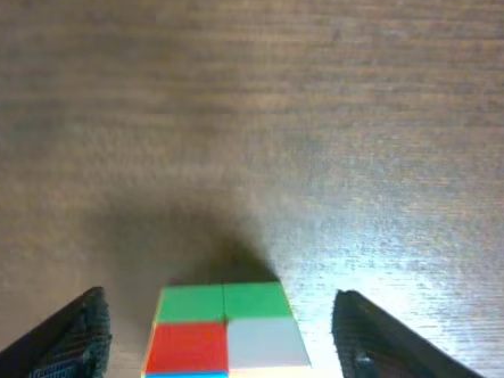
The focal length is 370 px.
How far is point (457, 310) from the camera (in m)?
0.160
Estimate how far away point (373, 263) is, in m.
0.154
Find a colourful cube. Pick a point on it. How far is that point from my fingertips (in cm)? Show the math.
Where the fingertips would meet: pixel (224, 307), depth ≈ 9.5 cm
Colourful cube: pixel (224, 336), depth ≈ 11.8 cm
Ahead = object depth − fingertip depth = 11.8 − 9.5 = 2.3 cm
Right of the fingertips ≈ 0.0 cm
Down from the fingertips ≈ 1.8 cm
Straight-line distance = √(ahead² + right² + down²) = √(2.3² + 0.0² + 1.8²) = 2.9 cm
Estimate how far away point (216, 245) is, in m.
0.149
